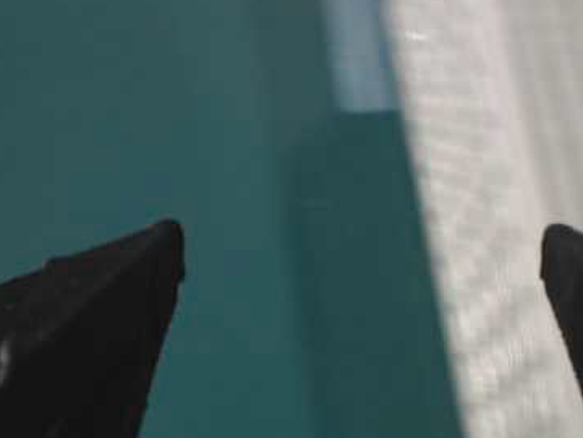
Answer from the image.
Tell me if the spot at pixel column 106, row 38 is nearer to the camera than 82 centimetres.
yes
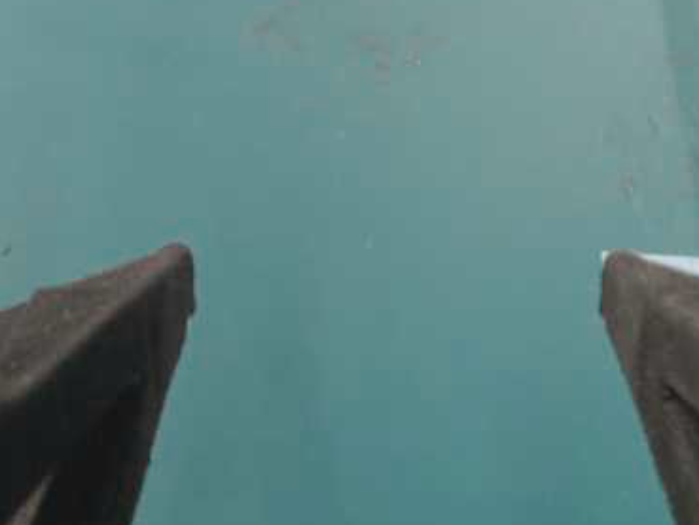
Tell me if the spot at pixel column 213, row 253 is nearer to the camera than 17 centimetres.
no
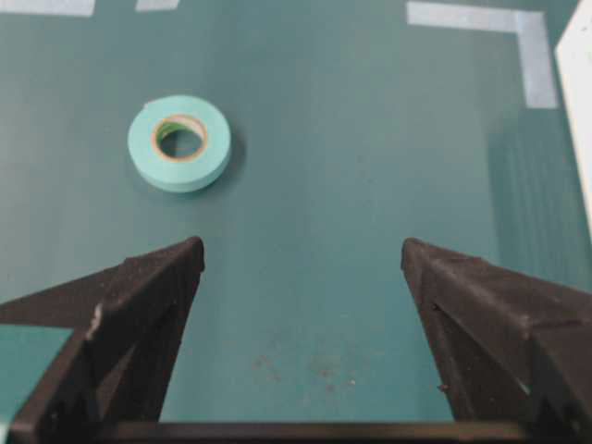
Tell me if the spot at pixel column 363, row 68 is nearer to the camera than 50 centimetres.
yes
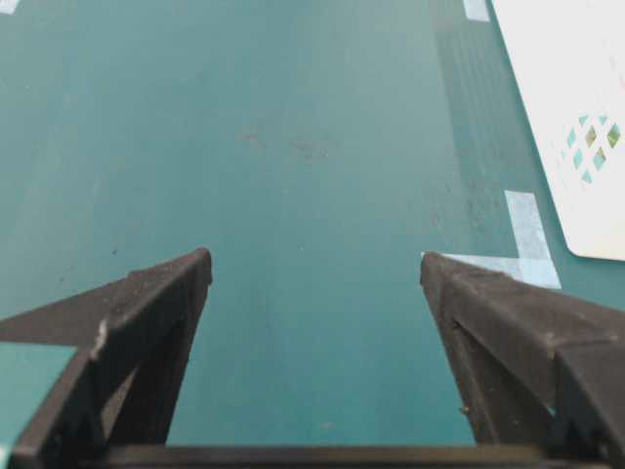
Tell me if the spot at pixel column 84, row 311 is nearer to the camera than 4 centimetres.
no
